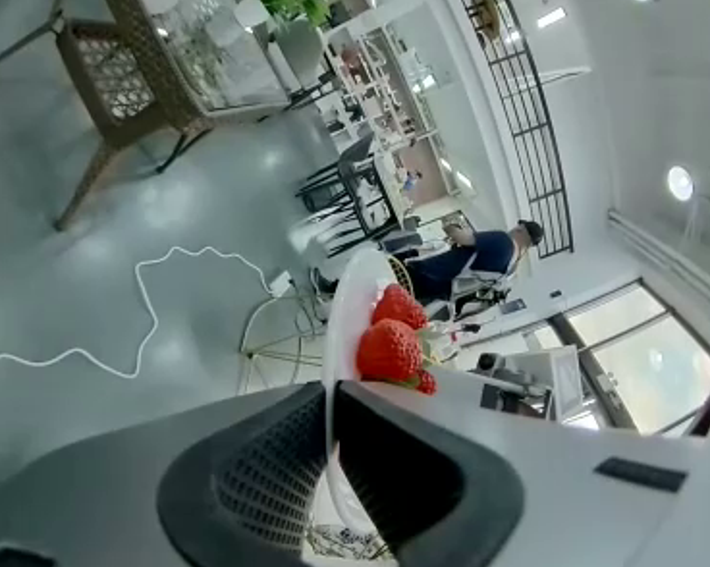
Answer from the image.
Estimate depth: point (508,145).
Depth: 433.8 centimeters.

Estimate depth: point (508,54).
Depth: 373.0 centimeters.

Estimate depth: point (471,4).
Depth: 342.8 centimeters.

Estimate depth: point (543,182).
Depth: 473.1 centimeters.

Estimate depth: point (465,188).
Depth: 534.9 centimeters.

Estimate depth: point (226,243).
Depth: 134.5 centimeters.

